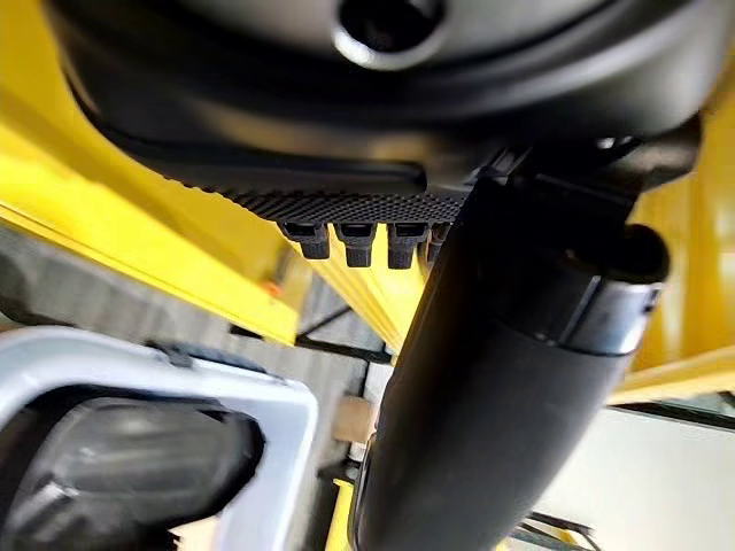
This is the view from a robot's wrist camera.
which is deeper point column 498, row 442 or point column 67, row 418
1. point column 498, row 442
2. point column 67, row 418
2
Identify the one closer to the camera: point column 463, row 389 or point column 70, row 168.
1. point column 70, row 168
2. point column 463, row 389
2
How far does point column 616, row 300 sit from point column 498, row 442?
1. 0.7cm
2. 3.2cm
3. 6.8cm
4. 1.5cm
2
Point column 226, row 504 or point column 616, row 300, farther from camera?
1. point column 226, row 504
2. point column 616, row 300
1
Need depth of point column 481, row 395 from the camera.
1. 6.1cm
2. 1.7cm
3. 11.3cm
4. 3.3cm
1
